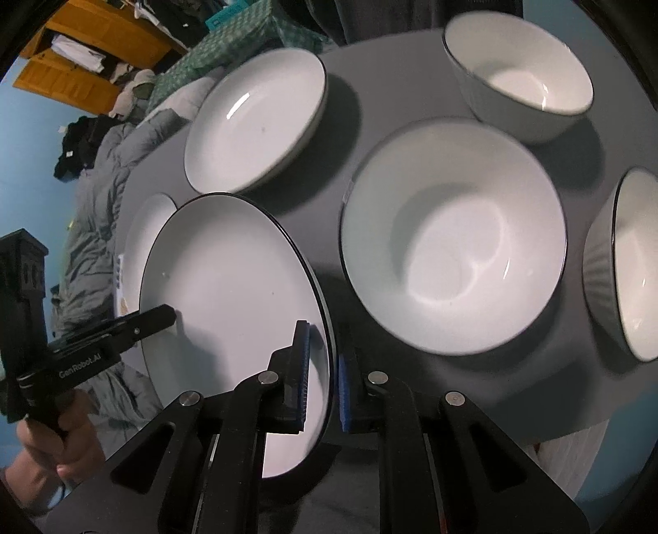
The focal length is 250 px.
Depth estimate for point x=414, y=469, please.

approximately 1.5 inches

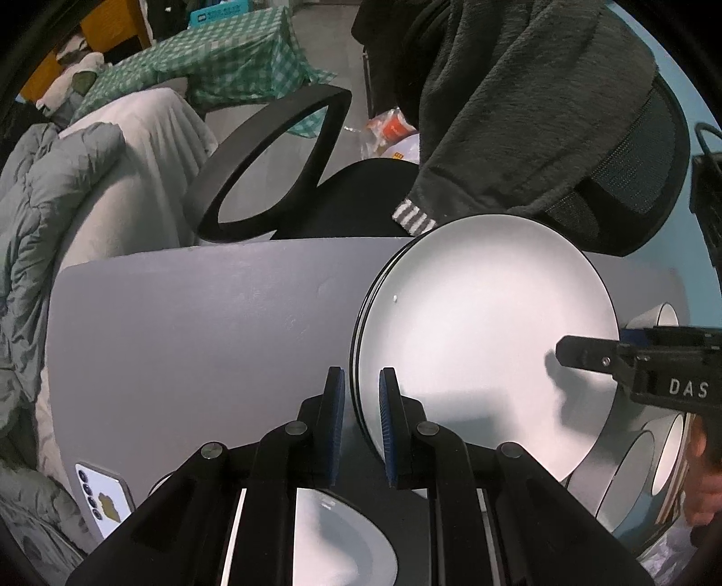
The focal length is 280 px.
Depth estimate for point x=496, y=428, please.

approximately 5.4 inches

